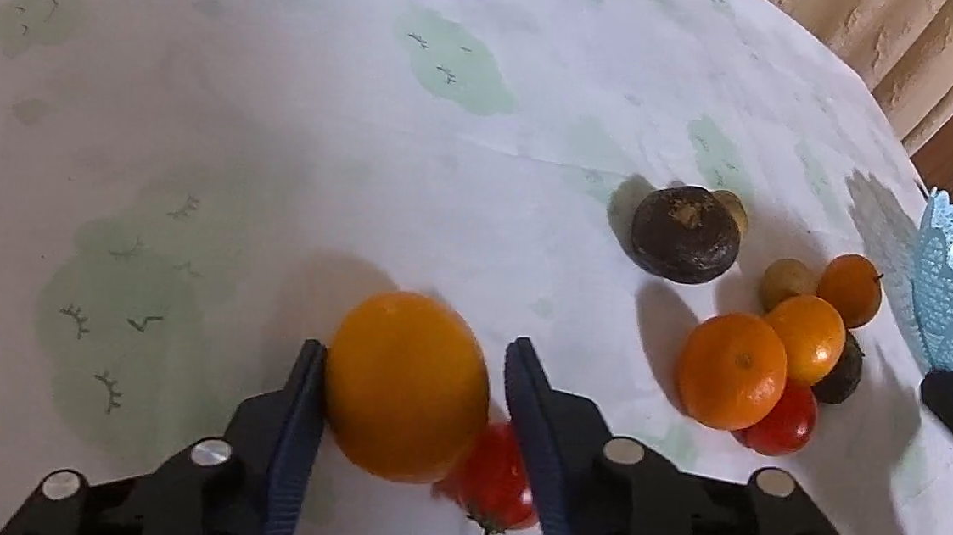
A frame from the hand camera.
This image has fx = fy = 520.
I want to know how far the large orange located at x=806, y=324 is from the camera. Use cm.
Roughly 15.3 cm from the viewpoint.
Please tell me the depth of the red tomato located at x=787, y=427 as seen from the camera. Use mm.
Its depth is about 135 mm.
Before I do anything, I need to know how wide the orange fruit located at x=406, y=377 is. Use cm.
Best guess: 3.4 cm.
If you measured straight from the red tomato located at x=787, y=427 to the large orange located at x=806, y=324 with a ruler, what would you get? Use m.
I'd say 0.042 m.
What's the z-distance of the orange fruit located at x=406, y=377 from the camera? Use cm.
It's 10.0 cm away.
